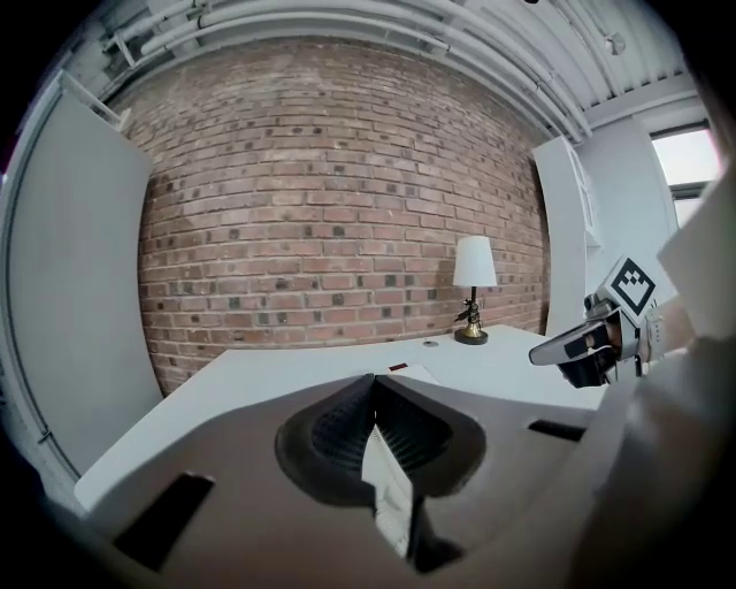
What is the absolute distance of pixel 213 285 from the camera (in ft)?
1.555

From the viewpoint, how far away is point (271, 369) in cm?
41.3

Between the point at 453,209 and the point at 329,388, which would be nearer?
the point at 329,388

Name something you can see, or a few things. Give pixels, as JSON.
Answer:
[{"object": "phone", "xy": [405, 369]}]

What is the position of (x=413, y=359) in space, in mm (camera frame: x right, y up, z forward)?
(128, -201, 492)

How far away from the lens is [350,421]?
77mm

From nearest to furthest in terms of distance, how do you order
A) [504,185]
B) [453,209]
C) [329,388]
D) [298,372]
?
[329,388], [298,372], [453,209], [504,185]

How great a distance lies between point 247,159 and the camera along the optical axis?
0.455 meters

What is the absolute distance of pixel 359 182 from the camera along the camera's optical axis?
0.564 meters

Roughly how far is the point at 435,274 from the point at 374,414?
639 millimetres

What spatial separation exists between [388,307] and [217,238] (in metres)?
0.653

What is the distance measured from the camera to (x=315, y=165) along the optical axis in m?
0.520

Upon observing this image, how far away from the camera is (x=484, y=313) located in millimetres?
756

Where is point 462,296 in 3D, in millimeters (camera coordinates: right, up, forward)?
(406, -16, 711)

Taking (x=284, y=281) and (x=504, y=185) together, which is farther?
(x=504, y=185)

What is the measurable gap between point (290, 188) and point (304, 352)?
55.9cm

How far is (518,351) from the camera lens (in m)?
0.463

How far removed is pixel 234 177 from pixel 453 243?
88.6cm
